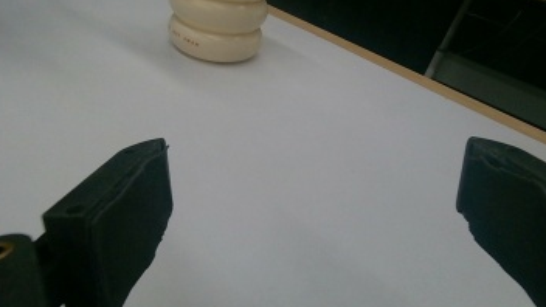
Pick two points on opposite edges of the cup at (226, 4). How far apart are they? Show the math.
Actual size ≈ 9.6 cm
Endpoints: (171, 4), (267, 4)
Size in the image = 267 - 171 = 96 px
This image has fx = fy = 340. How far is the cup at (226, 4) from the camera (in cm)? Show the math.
Depth = focal length × actual size / size in the image = 340 × 9.6 / 96 = 34.0 cm
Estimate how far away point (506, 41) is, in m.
1.466
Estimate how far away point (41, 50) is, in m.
0.302
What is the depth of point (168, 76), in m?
0.315
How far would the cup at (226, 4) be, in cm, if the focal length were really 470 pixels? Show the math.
Depth = focal length × actual size / size in the image = 470 × 9.6 / 96 = 47.0 cm
